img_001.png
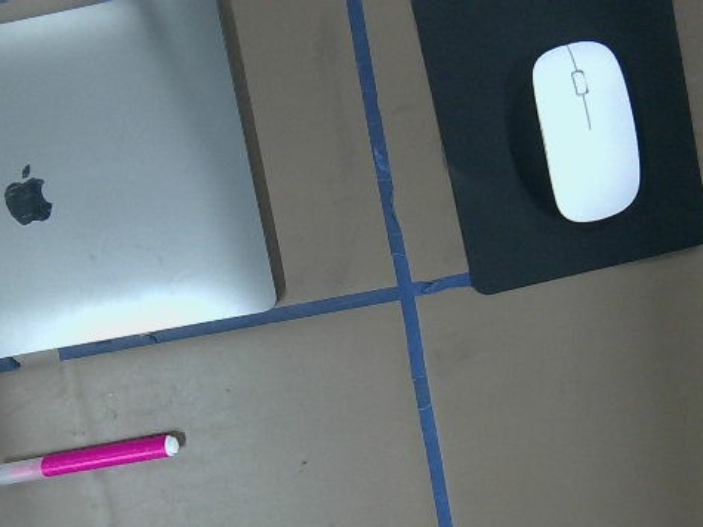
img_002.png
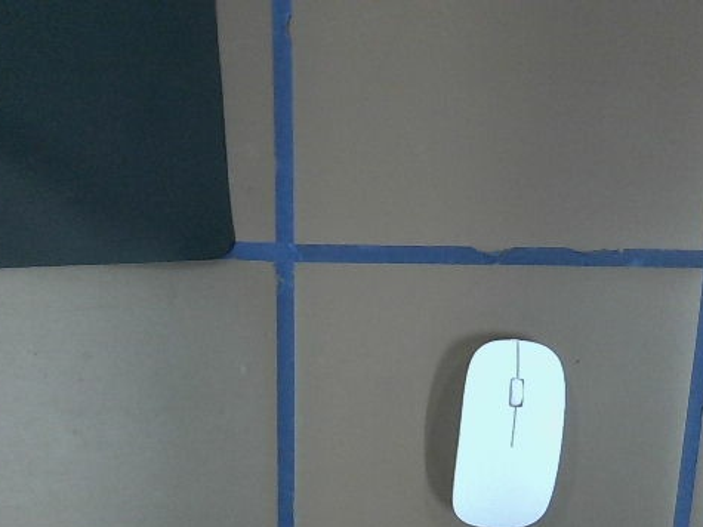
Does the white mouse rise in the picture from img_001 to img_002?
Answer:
No.
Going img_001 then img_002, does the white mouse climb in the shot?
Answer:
No.
